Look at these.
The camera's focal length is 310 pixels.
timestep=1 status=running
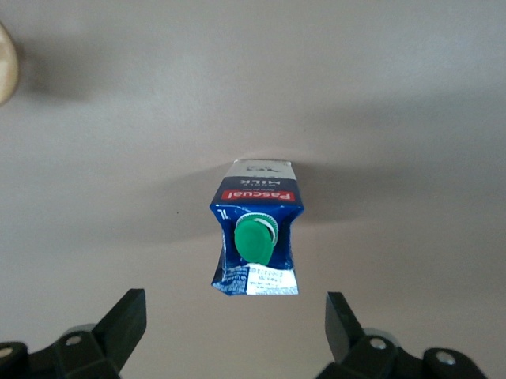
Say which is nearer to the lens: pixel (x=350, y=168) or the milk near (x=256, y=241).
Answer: The milk near (x=256, y=241)
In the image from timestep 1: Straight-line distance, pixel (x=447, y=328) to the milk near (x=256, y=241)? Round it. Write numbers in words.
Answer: Forty-three centimetres
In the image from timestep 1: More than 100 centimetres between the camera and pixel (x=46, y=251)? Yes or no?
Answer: No
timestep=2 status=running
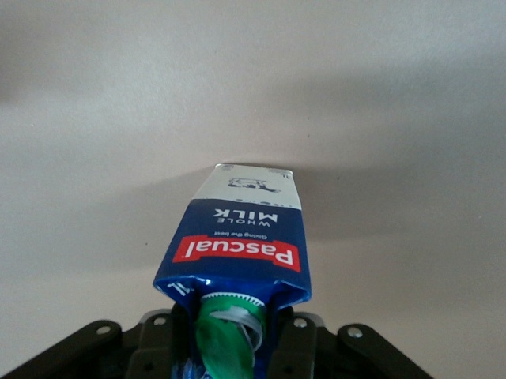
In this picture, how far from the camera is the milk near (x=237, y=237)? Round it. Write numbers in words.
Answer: Fourteen centimetres
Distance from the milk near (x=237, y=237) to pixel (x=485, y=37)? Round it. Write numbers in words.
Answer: Twenty-nine centimetres
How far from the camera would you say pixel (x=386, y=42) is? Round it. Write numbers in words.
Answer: Twenty-seven centimetres
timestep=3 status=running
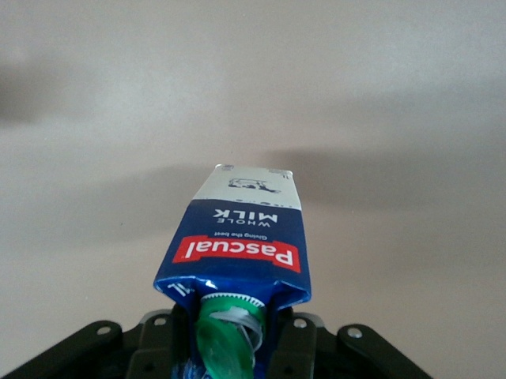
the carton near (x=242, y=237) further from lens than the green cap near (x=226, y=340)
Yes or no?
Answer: Yes
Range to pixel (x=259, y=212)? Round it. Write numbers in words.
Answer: Sixteen centimetres
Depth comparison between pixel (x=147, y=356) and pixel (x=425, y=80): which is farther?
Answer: Pixel (x=425, y=80)
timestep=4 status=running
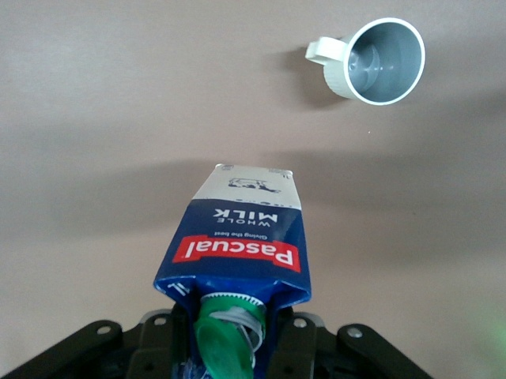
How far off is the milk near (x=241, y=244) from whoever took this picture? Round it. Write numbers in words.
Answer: Thirteen centimetres
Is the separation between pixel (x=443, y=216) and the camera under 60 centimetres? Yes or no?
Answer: Yes
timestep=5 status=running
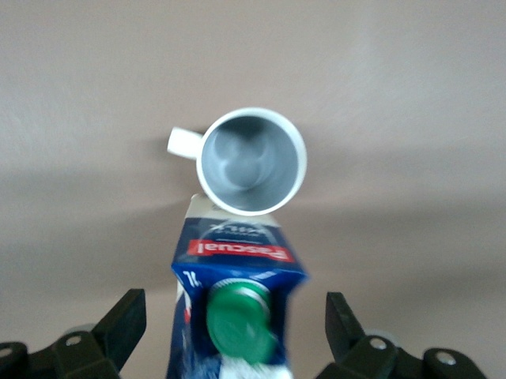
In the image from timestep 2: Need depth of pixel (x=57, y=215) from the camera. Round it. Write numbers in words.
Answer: Thirty-three centimetres
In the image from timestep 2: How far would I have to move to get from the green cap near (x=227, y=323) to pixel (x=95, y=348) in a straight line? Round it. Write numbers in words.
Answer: Five centimetres
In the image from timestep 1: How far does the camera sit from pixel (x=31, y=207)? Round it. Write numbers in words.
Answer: Forty-four centimetres
